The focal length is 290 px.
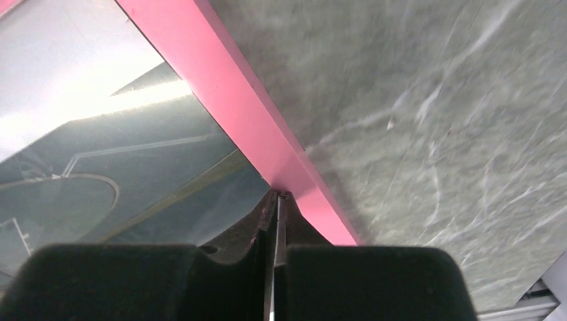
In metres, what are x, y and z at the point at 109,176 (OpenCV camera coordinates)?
(-0.094, 0.009, 0.151)

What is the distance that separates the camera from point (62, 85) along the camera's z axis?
0.391 ft

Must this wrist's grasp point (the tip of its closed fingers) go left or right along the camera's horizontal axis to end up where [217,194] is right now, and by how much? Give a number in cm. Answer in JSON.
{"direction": "left", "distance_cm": 3.6}

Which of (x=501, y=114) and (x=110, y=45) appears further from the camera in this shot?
(x=501, y=114)

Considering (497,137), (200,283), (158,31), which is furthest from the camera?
(497,137)

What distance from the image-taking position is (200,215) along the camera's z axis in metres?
0.178

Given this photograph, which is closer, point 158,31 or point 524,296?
point 158,31

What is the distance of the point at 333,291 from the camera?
30mm

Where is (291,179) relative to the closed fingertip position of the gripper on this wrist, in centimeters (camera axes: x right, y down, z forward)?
(0.7, -0.8, 0.0)

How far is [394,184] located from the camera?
186 millimetres

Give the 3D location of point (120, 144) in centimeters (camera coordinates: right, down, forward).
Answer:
(-8.2, -0.7, 14.0)

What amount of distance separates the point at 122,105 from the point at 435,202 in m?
0.201

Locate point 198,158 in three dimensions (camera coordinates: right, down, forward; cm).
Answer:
(-4.7, 0.0, 15.2)

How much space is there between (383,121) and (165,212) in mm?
136

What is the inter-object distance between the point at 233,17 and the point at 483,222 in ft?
0.780

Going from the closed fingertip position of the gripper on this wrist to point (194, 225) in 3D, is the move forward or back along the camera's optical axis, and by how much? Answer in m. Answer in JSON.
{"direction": "forward", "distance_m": 0.033}

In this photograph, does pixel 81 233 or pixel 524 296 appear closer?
pixel 81 233

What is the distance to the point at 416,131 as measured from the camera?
0.526 feet

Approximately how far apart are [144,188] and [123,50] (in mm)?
76

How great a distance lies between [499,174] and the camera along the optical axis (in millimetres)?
194

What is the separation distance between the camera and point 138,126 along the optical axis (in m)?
0.135

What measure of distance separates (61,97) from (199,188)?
0.076 m

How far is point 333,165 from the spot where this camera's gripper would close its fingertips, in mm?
40

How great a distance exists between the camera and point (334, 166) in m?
0.169

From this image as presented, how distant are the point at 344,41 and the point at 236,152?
0.075 metres

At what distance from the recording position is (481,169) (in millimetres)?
188

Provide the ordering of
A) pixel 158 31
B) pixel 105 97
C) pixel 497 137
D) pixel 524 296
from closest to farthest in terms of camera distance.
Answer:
pixel 158 31, pixel 105 97, pixel 497 137, pixel 524 296
